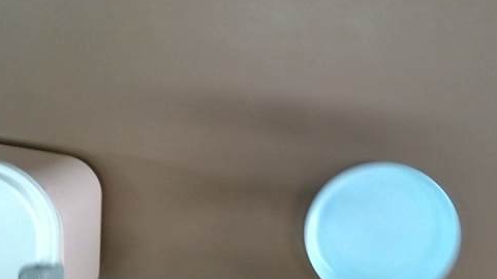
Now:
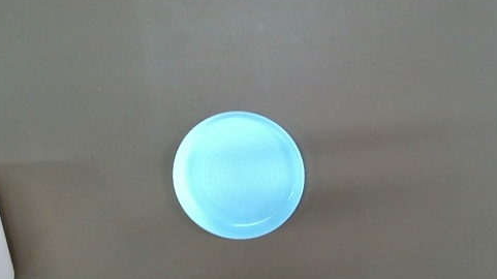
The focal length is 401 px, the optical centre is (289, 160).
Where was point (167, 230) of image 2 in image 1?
[279, 271]
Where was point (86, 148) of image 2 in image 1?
[217, 161]
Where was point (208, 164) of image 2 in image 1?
[348, 213]
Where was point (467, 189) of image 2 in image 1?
out of view
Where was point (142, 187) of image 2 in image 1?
[266, 218]
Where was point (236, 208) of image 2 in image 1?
[363, 266]
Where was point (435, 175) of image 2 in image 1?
out of view
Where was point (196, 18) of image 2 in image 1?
[389, 48]
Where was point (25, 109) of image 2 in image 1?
[162, 100]
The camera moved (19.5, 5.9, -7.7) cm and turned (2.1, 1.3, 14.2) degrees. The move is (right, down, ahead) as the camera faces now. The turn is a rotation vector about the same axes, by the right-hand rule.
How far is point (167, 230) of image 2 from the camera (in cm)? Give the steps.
Match in image 1: (279, 271)
Lens distortion: small
With the camera's turn undone = (279, 271) rotated by (-2.1, -1.3, -14.2) degrees = (299, 287)
Disparity in x = 299 − 167 = 132 px
Pixels from centre = 299 − 289 = 10 px
Depth = (focal length × move right − pixels from centre × move ahead) ÷ disparity = (401 × 19.5 − 10 × (-7.7)) ÷ 132 = (7819.5 − (-77)) ÷ 132 = 7896.5 ÷ 132 = 59.8 cm
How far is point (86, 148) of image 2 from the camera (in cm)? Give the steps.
Match in image 1: (217, 161)
Lens distortion: small
With the camera's turn undone = (217, 161) rotated by (-2.1, -1.3, -14.2) degrees = (212, 194)
Disparity in x = 212 − 86 = 126 px
Pixels from centre = 212 − 289 = -77 px
Depth = (focal length × move right − pixels from centre × move ahead) ÷ disparity = (401 × 19.5 − (-77) × (-7.7)) ÷ 126 = (7819.5 − 592.9) ÷ 126 = 7226.6 ÷ 126 = 57.4 cm
